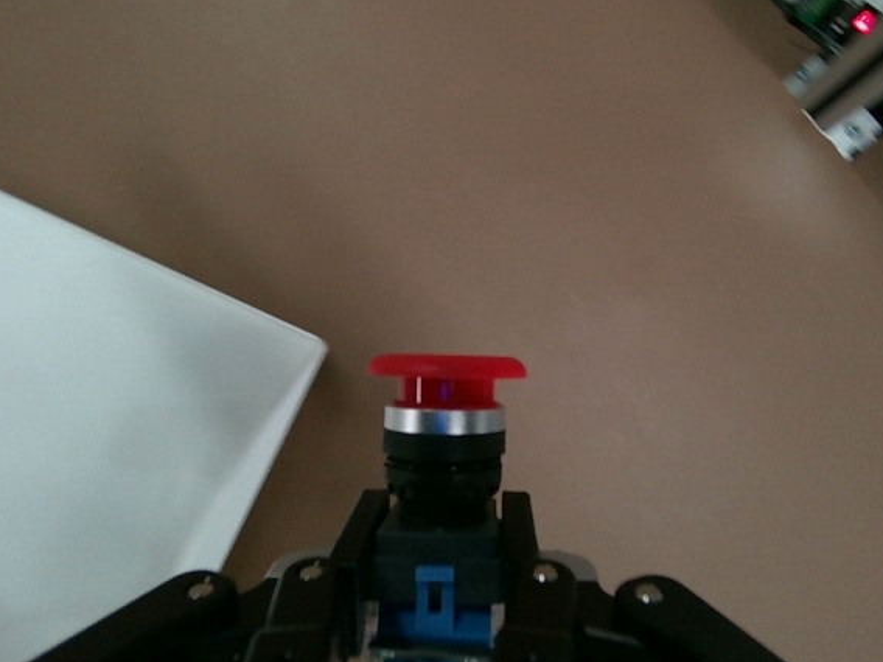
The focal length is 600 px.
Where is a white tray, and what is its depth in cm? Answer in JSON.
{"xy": [146, 393], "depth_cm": 30.9}
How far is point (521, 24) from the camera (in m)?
0.467
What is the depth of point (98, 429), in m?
0.306
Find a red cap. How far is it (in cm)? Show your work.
Pixel: (437, 381)
Opposite edges: (447, 355), (447, 407)
Apparent span = 407 − 355 = 52 px
Real span ≈ 1.3 cm
Distance = focal length × real span ÷ apparent span = 600 × 1.3 ÷ 52 = 15.0 cm
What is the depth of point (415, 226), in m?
0.453
